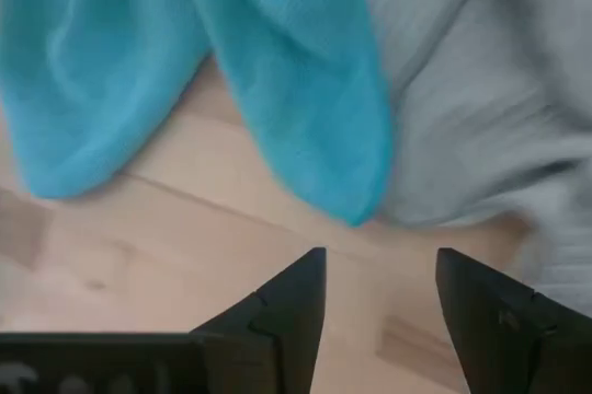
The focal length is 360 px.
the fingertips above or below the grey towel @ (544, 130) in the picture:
below
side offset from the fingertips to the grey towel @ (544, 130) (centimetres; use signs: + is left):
-7
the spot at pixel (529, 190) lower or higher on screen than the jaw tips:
higher
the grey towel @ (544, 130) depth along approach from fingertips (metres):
0.05
